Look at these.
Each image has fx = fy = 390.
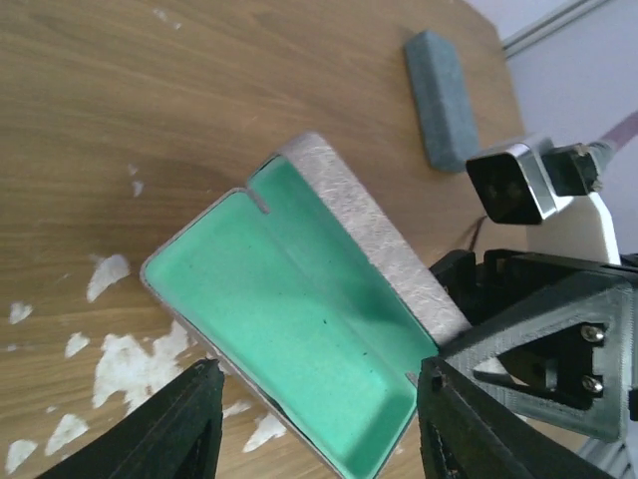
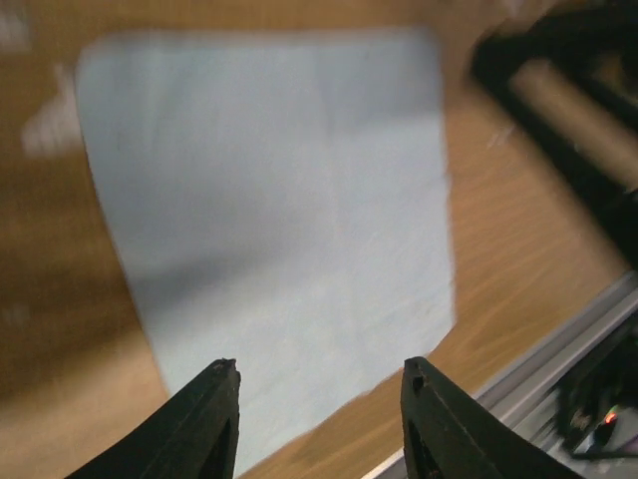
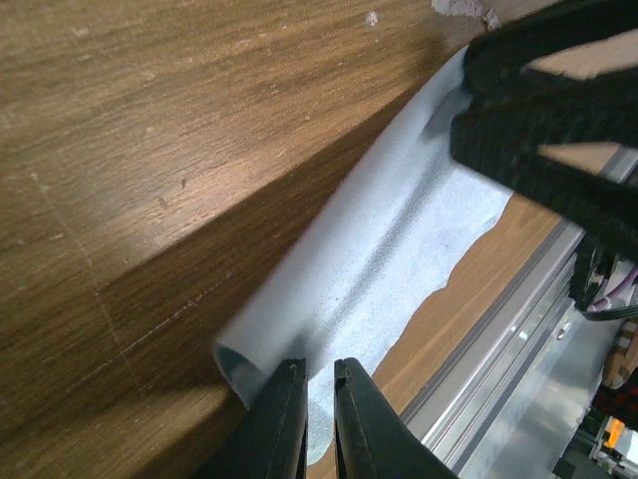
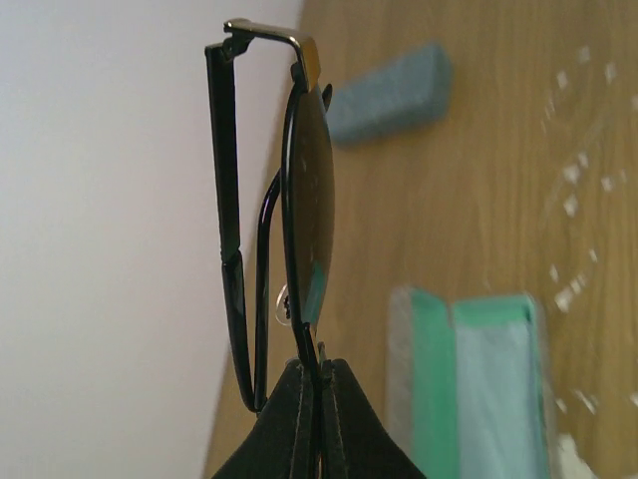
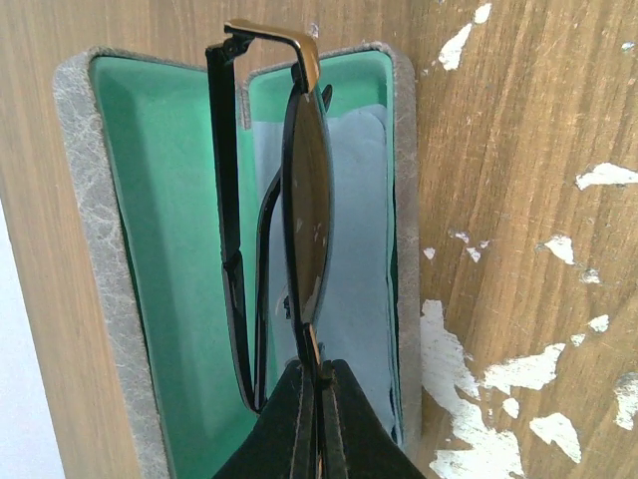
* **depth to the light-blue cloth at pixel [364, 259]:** 15 cm.
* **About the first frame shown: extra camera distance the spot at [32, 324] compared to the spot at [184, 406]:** 10 cm.
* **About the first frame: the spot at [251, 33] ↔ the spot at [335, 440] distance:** 29 cm.
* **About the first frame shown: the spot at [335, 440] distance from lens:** 19 cm.
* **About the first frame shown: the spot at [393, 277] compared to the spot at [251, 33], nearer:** The spot at [393, 277].
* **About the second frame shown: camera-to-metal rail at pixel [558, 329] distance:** 29 cm.
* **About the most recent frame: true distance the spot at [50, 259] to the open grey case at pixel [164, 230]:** 31 cm.
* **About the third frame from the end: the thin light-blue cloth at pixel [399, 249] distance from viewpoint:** 11 cm.
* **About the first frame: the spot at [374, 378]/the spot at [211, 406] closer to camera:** The spot at [211, 406].
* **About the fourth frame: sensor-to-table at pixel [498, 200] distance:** 32 cm.
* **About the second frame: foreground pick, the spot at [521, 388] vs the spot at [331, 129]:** The spot at [331, 129].
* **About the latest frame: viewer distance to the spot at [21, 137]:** 33 cm.
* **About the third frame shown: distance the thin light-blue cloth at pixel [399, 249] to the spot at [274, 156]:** 5 cm.
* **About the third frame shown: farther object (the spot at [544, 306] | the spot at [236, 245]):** The spot at [544, 306].
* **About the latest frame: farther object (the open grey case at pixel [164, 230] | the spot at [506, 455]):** The spot at [506, 455].
